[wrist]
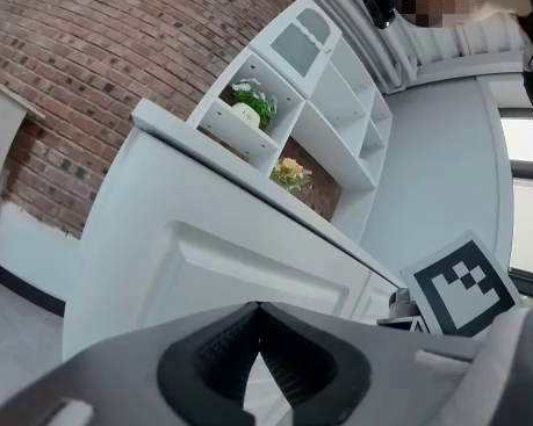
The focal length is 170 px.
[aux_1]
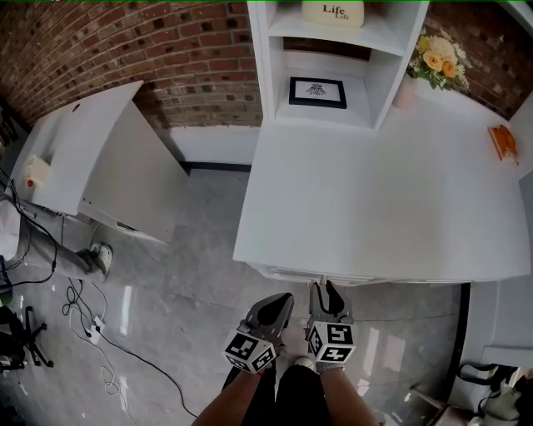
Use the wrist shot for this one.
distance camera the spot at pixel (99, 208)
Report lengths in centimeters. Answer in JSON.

{"result_cm": 9.4}

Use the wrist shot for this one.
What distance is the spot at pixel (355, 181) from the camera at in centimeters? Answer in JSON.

{"result_cm": 103.6}

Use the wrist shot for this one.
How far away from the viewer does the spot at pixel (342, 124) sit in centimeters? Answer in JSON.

{"result_cm": 100.1}

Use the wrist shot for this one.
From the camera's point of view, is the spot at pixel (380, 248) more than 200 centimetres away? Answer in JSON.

{"result": false}

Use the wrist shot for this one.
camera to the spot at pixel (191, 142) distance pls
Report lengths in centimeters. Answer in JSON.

{"result_cm": 11.6}

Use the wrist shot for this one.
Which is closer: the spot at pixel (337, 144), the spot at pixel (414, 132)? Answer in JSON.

{"result": "spot at pixel (337, 144)"}

